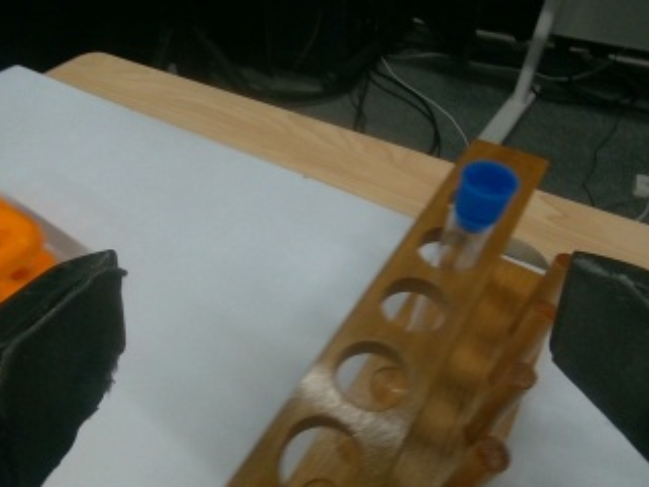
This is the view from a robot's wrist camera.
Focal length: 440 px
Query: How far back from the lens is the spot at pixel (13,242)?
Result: Estimated at 8.8 inches.
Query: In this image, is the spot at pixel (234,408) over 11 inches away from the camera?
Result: no
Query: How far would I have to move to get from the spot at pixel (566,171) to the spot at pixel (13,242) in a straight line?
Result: Close to 55.5 inches.
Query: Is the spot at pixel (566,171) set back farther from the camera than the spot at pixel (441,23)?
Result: no
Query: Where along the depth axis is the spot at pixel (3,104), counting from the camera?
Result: Its depth is about 16.5 inches.
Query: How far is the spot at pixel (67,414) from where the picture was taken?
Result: The camera is 2.5 inches from the spot at pixel (67,414).
